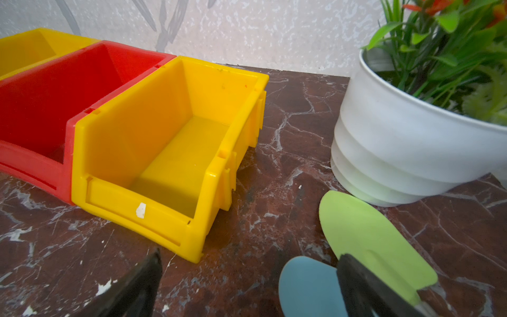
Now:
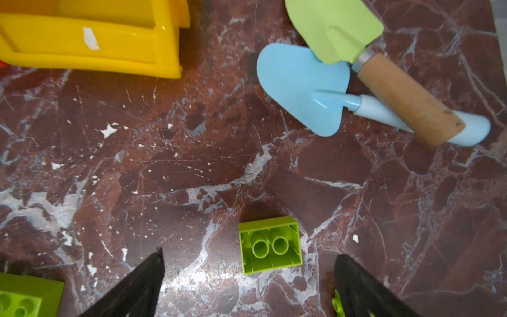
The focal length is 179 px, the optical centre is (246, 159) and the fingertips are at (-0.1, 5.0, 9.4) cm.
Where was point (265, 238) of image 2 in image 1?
out of view
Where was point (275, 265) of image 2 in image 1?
out of view
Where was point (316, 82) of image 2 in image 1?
out of view
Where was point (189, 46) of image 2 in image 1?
[221, 225]
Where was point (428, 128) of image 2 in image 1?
out of view
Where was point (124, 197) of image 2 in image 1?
out of view
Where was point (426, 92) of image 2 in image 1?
out of view
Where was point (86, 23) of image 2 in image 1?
[145, 200]
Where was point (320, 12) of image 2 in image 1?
[355, 233]
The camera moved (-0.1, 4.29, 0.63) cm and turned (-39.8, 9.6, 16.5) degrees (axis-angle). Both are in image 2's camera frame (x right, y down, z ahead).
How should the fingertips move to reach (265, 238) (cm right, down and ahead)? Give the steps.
Same point in image 1: out of view, so can't triangulate
Depth by eye ≈ 14.9 cm
Right of the camera ≈ 1.6 cm
Down from the camera ≈ 6.1 cm
Offset = (right, down, depth) - fingertips = (1.6, 6.1, 14.9) - (-0.1, 5.0, 9.4) = (1.7, 1.1, 5.5) cm
Would closing now pinch that exact spot? no
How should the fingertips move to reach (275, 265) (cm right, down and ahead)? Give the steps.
Same point in image 1: out of view, so can't triangulate
Depth by eye ≈ 14.2 cm
Right of the camera ≈ 2.3 cm
Down from the camera ≈ 7.9 cm
Offset = (right, down, depth) - fingertips = (2.3, 7.9, 14.2) - (-0.1, 5.0, 9.4) = (2.4, 2.9, 4.8) cm
Would closing now pinch that exact spot? no
